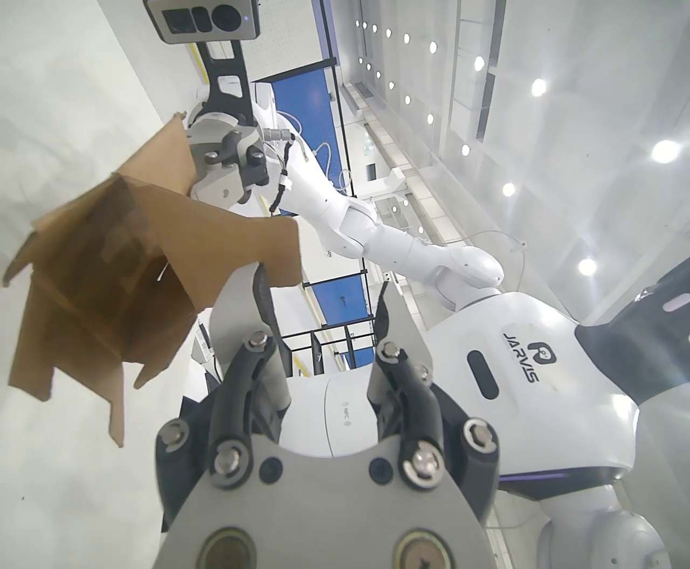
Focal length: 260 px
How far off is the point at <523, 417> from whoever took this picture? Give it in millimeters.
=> Depth: 305 mm.
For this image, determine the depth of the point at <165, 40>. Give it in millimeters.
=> About 155 mm.
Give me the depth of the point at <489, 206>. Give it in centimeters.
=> 442 cm or so.
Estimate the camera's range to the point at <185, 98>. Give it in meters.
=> Looks like 1.91 m.
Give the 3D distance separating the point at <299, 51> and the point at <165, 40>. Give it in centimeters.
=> My estimate is 290 cm.
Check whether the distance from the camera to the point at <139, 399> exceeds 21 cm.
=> yes
